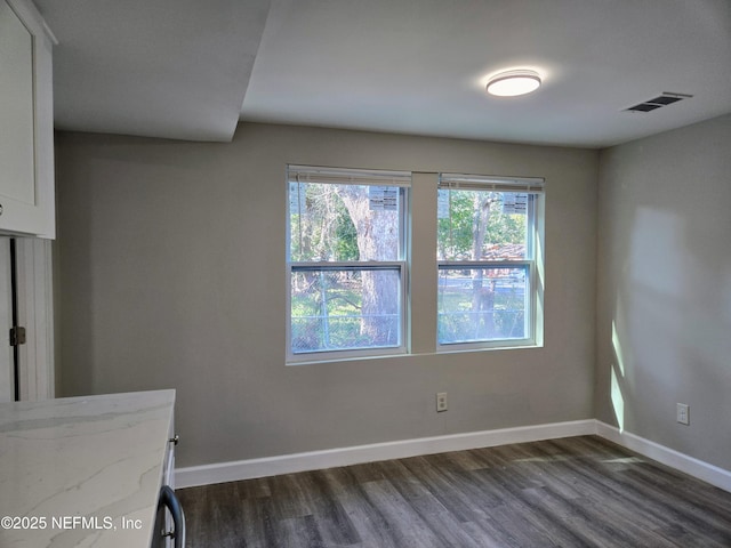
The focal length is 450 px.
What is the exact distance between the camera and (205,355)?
2.81m

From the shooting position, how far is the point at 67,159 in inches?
101

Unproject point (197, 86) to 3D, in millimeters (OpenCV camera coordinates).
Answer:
(-700, -780, 1861)

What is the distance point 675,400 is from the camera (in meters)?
3.04

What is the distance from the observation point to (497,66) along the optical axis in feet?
6.60

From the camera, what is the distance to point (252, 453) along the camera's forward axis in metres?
2.90

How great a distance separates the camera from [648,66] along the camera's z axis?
6.60 feet

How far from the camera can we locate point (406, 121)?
286cm

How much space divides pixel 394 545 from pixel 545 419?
187 cm

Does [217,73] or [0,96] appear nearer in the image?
[0,96]

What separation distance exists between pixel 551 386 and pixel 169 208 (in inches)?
122

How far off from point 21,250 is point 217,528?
5.56 feet

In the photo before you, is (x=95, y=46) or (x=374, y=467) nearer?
(x=95, y=46)

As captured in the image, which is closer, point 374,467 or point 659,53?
point 659,53

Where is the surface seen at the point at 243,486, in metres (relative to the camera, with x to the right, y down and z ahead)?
(-0.75, 1.32, 2.78)

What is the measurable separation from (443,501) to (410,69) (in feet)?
7.73

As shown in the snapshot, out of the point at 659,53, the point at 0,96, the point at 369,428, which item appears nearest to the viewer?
the point at 0,96

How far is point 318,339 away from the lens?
3094 millimetres

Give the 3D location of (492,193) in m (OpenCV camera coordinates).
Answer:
(0.99, -0.63, 3.50)

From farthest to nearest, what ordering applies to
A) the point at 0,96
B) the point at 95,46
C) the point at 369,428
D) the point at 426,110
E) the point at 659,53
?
the point at 369,428
the point at 426,110
the point at 659,53
the point at 95,46
the point at 0,96

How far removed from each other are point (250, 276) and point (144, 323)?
2.24ft

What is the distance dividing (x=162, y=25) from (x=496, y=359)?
2972mm

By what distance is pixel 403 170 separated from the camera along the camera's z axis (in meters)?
3.17
